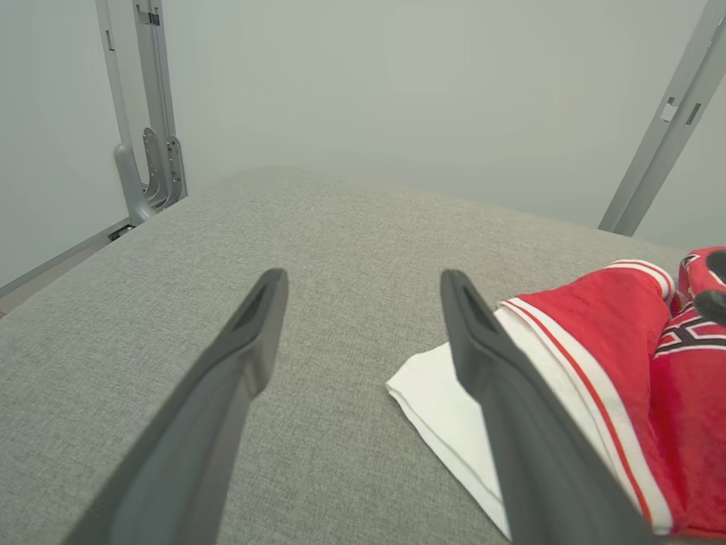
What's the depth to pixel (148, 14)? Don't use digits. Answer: sixty-seven centimetres
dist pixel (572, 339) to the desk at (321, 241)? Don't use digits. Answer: twenty centimetres
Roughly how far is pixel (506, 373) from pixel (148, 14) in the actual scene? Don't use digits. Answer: eighty-nine centimetres
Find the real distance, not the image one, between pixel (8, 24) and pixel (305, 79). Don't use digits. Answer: forty-three centimetres
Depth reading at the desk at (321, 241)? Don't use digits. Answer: thirty-three centimetres
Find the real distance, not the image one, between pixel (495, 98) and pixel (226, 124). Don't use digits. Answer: fifty-two centimetres
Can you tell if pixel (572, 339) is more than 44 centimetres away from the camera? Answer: nope
